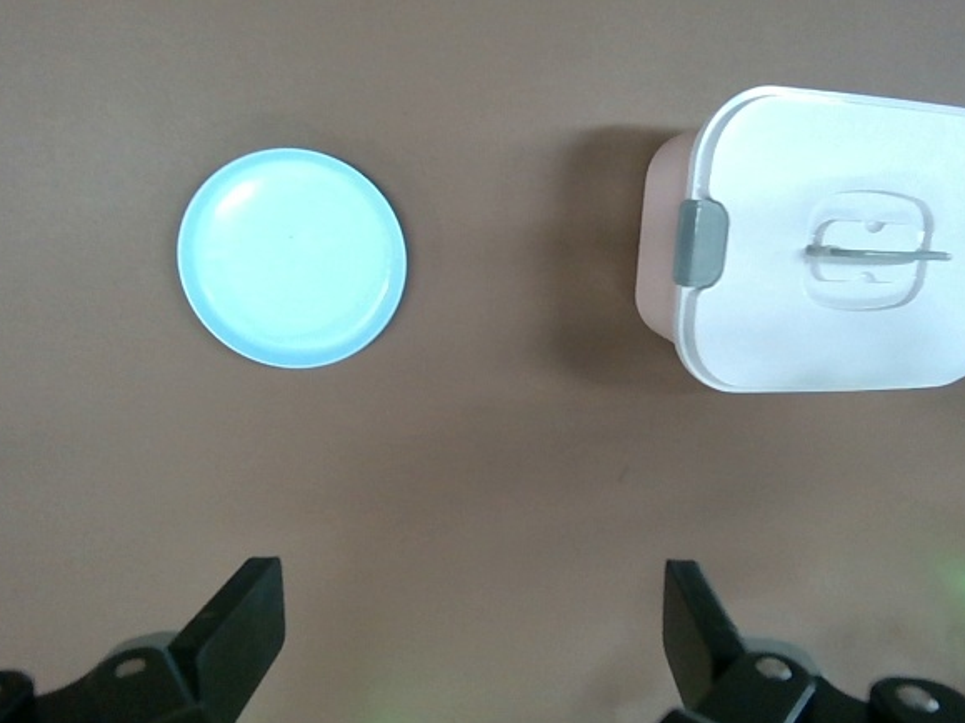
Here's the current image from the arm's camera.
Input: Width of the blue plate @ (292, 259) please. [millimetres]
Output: I'd put it at 188 millimetres.
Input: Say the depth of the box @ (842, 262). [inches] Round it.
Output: The box @ (842, 262) sits about 21 inches away.
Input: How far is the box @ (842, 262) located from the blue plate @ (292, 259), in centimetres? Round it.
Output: About 46 centimetres apart.
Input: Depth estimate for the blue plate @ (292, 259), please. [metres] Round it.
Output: The camera is 0.56 metres from the blue plate @ (292, 259).
